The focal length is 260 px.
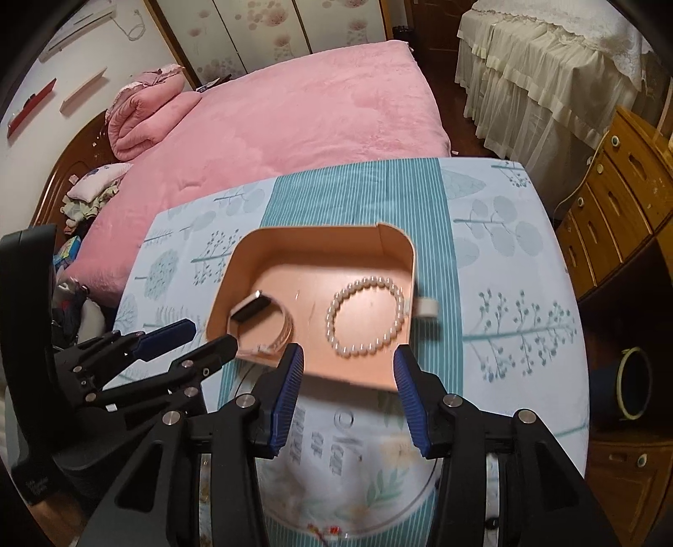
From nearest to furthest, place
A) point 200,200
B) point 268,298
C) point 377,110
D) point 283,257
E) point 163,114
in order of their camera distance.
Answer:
1. point 268,298
2. point 283,257
3. point 200,200
4. point 377,110
5. point 163,114

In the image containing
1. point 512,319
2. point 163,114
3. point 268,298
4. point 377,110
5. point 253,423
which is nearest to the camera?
point 253,423

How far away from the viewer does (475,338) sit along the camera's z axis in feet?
0.671

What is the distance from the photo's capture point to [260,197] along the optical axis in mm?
341

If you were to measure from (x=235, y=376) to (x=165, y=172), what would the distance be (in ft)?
3.332

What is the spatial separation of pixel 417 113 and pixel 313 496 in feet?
2.613

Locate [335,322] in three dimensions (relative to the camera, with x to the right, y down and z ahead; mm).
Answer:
(-11, 30, 236)

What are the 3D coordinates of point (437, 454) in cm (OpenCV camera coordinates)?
(2.7, 4.9, 6.2)

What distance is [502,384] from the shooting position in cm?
18.2

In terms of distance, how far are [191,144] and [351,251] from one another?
3.557 ft

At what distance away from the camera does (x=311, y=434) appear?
0.198 metres

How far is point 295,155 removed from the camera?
57.8 cm

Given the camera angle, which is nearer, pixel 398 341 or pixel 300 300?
pixel 398 341

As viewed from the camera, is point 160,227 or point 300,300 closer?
point 300,300

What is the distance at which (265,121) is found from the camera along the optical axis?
0.731 meters

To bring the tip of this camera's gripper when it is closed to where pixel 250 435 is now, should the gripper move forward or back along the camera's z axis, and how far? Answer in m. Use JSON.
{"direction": "back", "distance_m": 0.068}

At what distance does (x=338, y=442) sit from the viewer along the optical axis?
19.1 cm

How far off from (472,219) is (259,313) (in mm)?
251

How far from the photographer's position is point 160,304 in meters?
0.301

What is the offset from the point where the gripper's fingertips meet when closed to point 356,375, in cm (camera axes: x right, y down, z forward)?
(0.7, 3.7, 8.2)

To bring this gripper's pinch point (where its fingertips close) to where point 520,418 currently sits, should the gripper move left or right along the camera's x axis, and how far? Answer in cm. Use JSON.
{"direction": "right", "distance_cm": 5.4}

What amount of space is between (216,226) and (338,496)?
14.52 inches

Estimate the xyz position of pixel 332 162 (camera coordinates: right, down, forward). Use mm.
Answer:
(-35, -289, 533)

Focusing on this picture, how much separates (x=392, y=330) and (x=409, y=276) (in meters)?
0.054

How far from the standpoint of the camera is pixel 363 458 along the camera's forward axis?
182 millimetres

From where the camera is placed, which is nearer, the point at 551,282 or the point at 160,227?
the point at 551,282

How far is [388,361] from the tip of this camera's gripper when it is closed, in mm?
92
